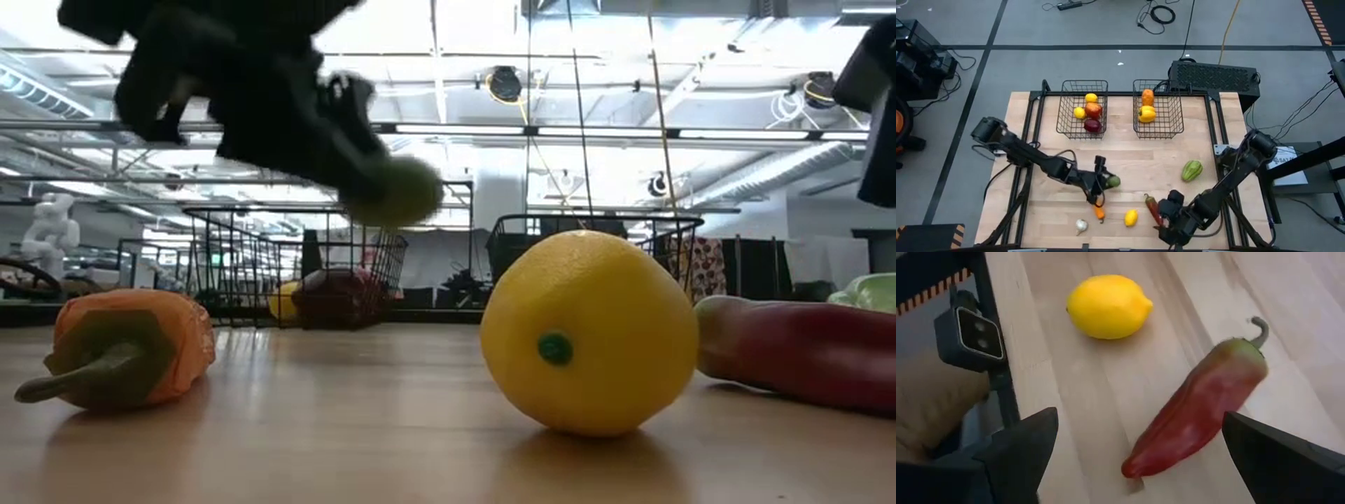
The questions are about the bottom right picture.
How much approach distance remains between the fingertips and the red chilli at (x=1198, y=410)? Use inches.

Around 1.5in to go.

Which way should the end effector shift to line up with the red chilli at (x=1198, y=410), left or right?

I'd say right.

